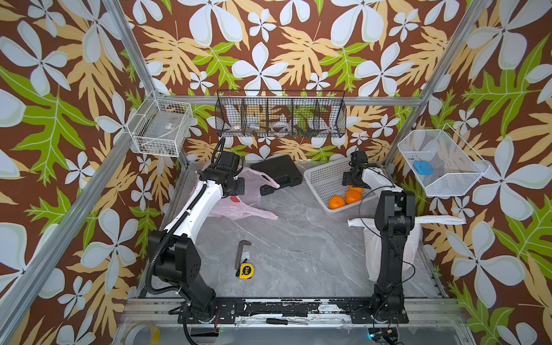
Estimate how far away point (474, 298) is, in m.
0.700
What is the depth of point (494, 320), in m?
0.636
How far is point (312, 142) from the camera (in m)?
1.160
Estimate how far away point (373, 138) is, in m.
1.141
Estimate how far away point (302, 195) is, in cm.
108.5
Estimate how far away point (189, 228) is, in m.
0.471
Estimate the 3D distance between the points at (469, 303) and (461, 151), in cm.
52.7
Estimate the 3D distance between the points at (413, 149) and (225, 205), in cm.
93.3
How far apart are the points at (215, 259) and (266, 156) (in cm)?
63.7
